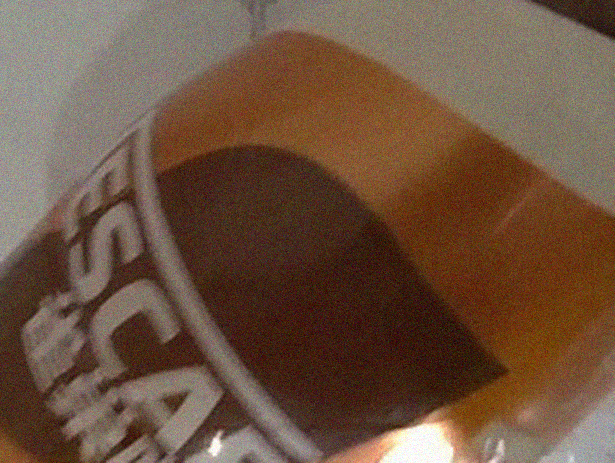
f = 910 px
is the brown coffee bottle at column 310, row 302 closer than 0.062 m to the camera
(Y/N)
N
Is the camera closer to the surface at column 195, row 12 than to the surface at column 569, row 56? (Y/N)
N
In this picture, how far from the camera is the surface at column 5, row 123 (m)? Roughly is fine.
approx. 0.16 m
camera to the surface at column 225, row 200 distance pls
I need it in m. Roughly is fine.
approx. 0.08 m
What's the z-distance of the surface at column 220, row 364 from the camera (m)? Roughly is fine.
approx. 0.08 m
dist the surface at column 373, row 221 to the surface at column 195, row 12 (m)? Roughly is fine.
approx. 0.07 m
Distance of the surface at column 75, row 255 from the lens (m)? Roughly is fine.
approx. 0.09 m
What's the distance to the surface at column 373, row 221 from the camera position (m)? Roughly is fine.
approx. 0.08 m
